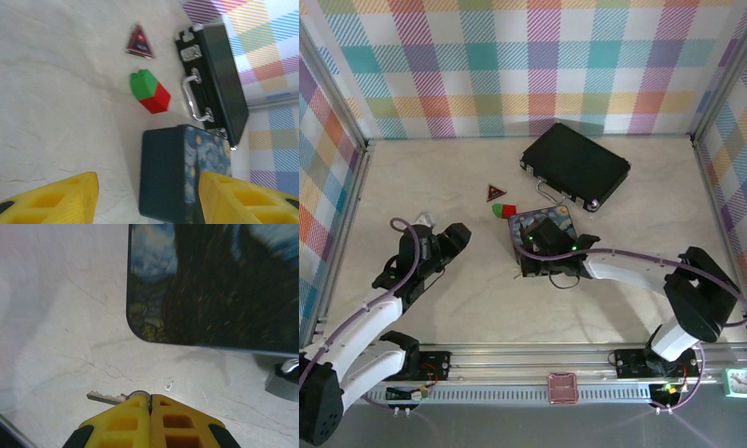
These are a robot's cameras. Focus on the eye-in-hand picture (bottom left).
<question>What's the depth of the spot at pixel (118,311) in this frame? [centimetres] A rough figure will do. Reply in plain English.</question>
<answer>Measured from the camera, the spot at pixel (118,311) is 18 cm away.</answer>
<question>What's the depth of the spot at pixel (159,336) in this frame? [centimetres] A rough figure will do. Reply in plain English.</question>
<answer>Measured from the camera, the spot at pixel (159,336) is 8 cm away.</answer>
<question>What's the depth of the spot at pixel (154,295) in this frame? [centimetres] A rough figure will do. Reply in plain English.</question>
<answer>Measured from the camera, the spot at pixel (154,295) is 8 cm away.</answer>
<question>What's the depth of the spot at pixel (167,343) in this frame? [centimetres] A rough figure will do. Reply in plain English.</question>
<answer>Measured from the camera, the spot at pixel (167,343) is 8 cm away.</answer>
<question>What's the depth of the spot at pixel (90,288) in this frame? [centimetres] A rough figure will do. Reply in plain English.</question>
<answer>Measured from the camera, the spot at pixel (90,288) is 20 cm away.</answer>
